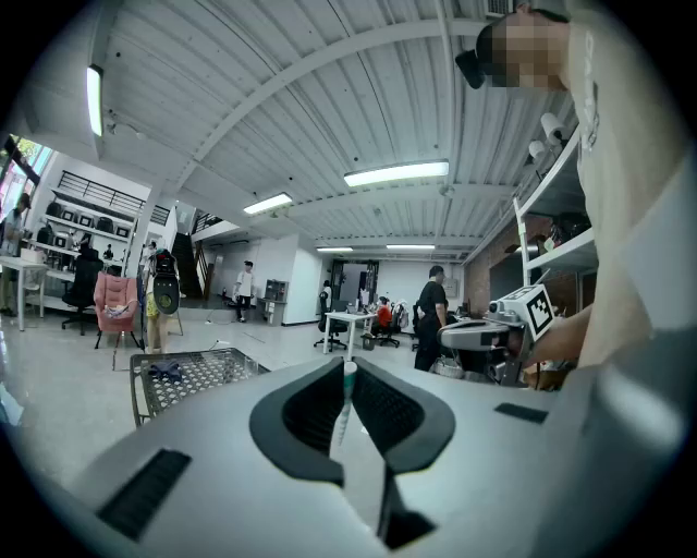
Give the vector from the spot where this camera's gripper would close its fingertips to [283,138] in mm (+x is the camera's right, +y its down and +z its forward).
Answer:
(-816, -1796, 1496)

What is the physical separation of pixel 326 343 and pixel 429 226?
338.0 cm

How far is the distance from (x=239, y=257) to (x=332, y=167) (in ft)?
17.390

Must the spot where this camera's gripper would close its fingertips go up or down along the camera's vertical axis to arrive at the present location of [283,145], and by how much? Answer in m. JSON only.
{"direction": "up", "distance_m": 1.784}

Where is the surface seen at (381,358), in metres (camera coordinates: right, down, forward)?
(0.646, 1.556, 2.999)

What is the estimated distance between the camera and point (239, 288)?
393.7 cm

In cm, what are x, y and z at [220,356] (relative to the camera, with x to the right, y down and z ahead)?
(-72.8, 44.7, 74.4)

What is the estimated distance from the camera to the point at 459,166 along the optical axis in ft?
5.524

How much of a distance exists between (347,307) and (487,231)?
3.745 meters

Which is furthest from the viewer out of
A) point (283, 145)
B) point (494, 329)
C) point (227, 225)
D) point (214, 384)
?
point (227, 225)

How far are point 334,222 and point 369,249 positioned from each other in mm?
1594

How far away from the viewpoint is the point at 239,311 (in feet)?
13.121

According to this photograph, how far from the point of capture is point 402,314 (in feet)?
12.626

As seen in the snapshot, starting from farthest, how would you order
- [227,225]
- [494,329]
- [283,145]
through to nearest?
[227,225], [283,145], [494,329]

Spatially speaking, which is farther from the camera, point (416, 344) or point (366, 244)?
point (366, 244)

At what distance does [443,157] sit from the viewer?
1611mm

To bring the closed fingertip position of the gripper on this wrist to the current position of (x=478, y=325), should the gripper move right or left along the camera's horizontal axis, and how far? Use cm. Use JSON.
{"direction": "right", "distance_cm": 20.4}

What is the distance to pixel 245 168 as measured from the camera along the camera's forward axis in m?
2.104

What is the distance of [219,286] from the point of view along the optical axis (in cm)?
578.7

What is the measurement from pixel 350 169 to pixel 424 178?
1093 mm

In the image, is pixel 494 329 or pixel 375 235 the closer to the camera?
pixel 494 329

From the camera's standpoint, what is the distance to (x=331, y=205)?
9.473 ft

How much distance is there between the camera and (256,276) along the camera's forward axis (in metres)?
5.133

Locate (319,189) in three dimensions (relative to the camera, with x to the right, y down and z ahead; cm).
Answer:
(-50.6, -156.5, 264.4)

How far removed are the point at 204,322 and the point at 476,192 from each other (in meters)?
5.948

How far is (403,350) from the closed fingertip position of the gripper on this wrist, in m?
4.080

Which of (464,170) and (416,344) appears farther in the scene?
(416,344)
